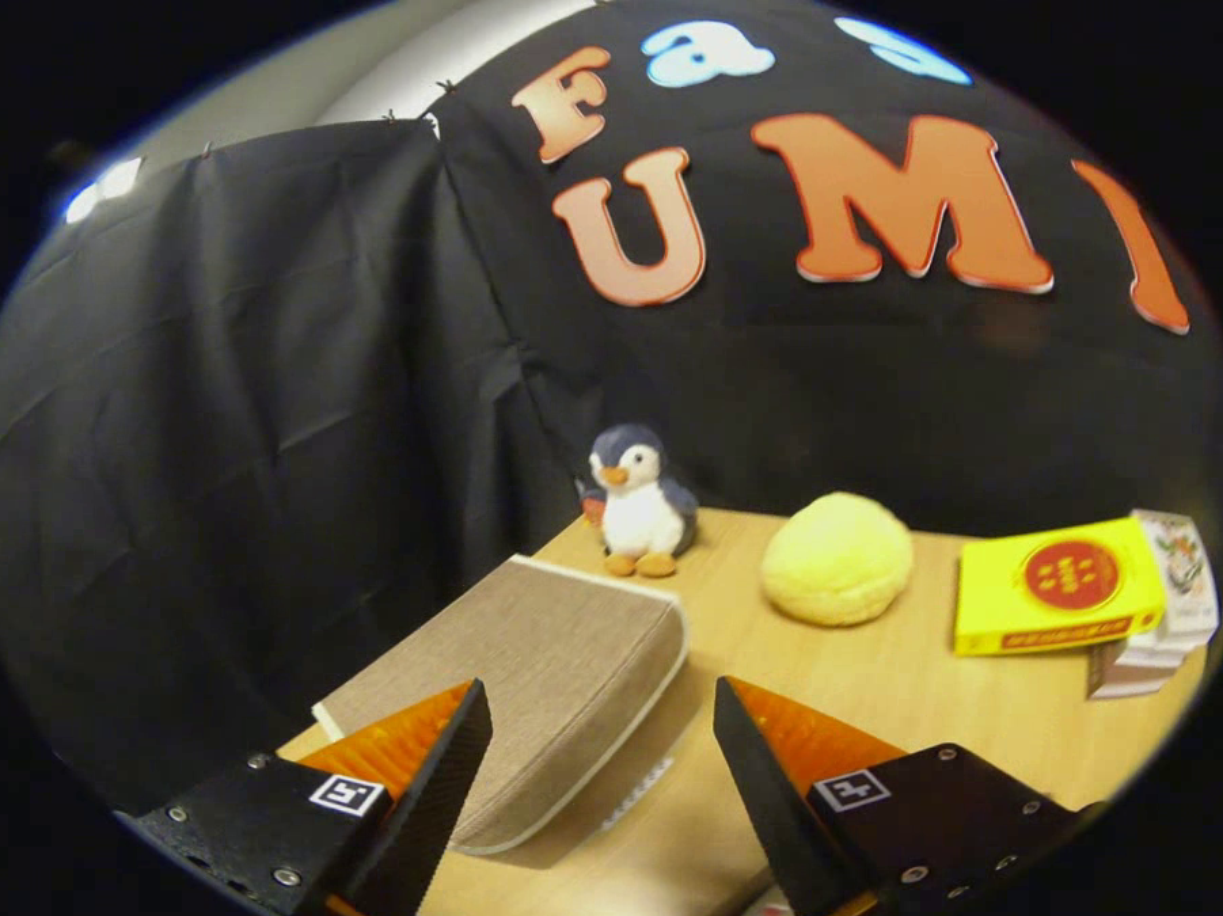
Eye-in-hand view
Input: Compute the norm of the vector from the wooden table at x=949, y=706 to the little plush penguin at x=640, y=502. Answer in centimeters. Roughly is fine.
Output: 51 cm
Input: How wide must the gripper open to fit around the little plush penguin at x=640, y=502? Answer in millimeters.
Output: 128 mm
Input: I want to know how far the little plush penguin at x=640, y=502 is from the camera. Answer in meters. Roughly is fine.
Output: 0.65 m
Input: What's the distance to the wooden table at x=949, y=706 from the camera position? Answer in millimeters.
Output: 290 mm
